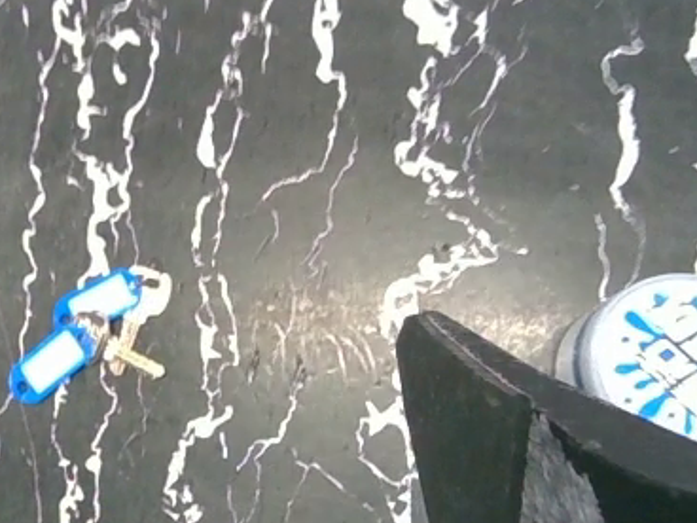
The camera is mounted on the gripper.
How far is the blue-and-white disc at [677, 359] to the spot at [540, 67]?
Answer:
6 in
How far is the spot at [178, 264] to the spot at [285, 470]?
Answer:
4 in
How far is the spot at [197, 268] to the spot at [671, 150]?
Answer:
9 in
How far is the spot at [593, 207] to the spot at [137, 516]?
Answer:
10 in
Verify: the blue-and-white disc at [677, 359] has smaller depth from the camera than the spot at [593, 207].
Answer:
yes
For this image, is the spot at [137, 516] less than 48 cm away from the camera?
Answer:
yes
